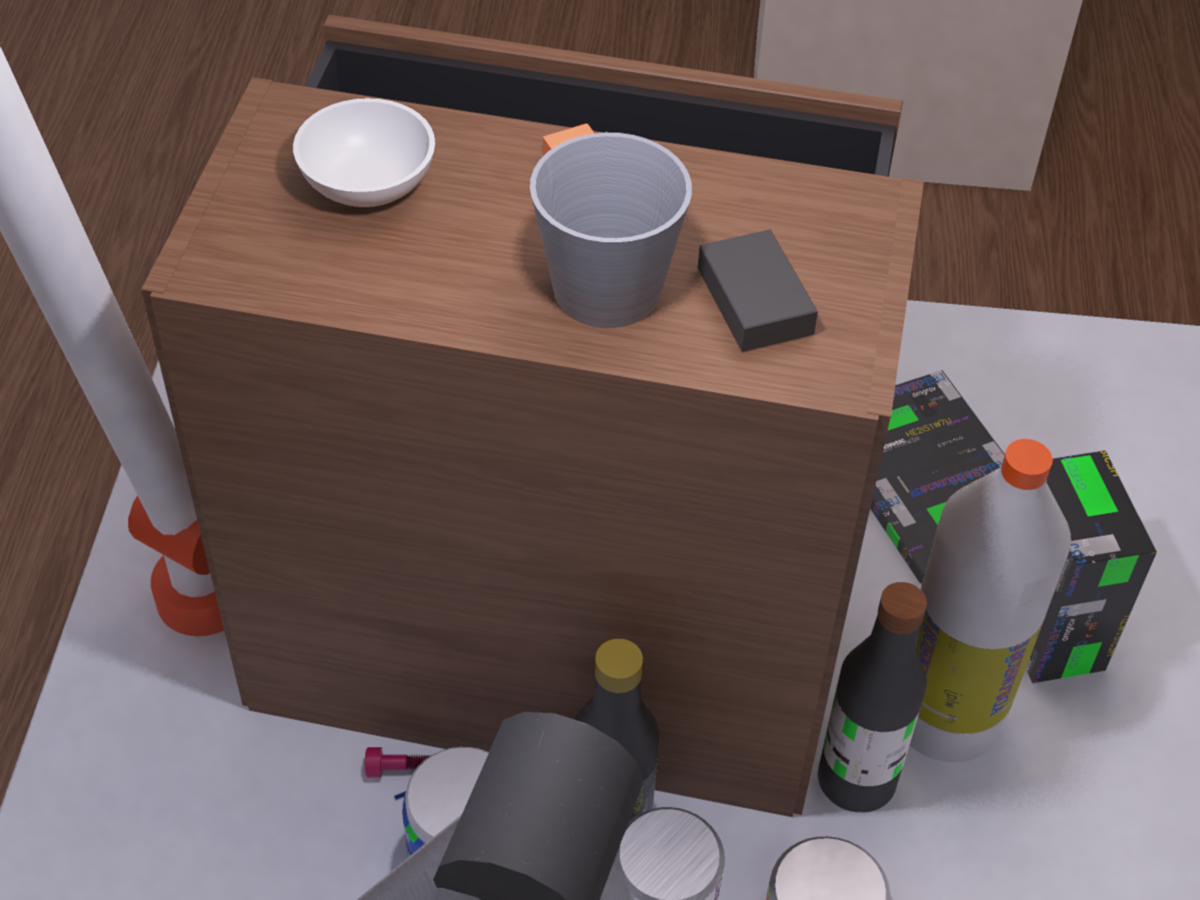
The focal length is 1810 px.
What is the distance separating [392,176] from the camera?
1.10 metres

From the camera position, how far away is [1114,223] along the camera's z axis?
8.793 feet

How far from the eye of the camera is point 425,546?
1174mm

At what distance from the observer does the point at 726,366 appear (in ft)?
3.34

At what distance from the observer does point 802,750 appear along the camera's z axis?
4.158ft

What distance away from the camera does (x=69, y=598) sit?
2.21 metres

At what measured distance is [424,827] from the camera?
1.22 metres

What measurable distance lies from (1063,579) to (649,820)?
1.183 feet

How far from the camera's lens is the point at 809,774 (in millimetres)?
1296

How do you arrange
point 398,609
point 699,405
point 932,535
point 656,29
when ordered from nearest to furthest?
point 699,405 → point 398,609 → point 932,535 → point 656,29

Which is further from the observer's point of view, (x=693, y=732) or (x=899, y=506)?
(x=899, y=506)

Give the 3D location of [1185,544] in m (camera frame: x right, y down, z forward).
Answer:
(0.488, 0.079, 1.511)

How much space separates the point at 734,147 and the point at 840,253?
0.596ft

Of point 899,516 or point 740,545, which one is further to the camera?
point 899,516

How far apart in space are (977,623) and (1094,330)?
0.53 meters

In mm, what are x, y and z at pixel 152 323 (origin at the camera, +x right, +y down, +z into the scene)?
(-263, -74, 1066)

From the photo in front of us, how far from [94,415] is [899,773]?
4.661ft
